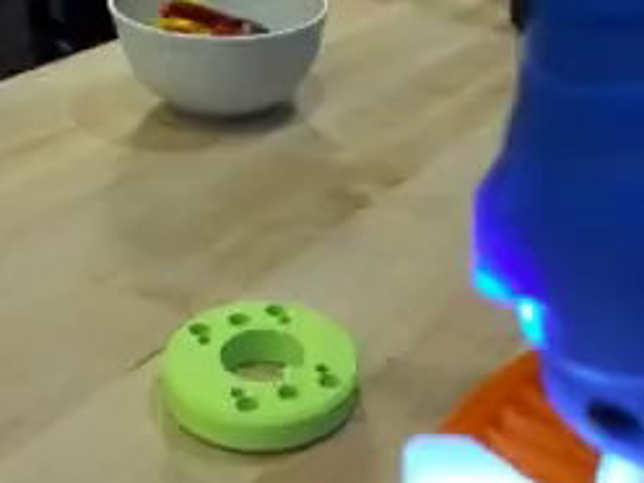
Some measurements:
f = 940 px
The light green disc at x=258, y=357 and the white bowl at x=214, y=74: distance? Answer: About 25.2 centimeters.
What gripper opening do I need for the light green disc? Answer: About 8.3 centimeters.
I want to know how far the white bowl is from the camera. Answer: About 61.4 centimeters.
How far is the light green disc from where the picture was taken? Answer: About 44.3 centimeters.
